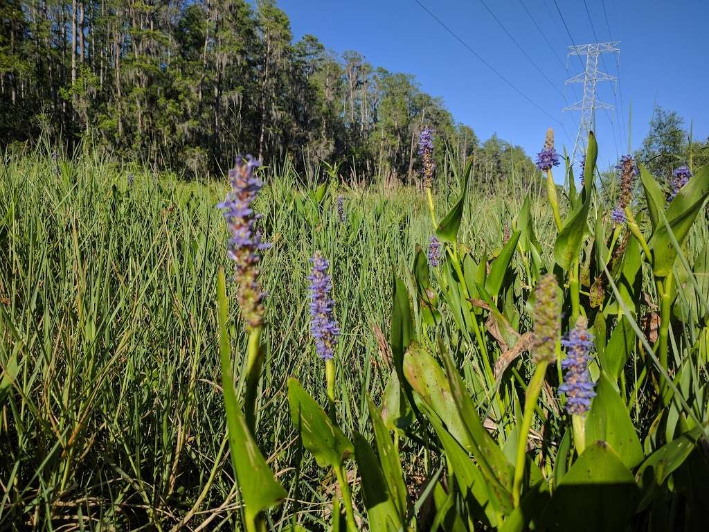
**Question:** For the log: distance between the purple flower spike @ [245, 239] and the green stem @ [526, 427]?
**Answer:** 0.233 m.

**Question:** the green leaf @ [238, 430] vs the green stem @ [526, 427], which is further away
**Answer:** The green stem.

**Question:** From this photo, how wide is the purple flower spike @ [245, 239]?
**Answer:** 0.025 m.

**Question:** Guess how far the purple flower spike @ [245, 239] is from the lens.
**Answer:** 0.293 m.

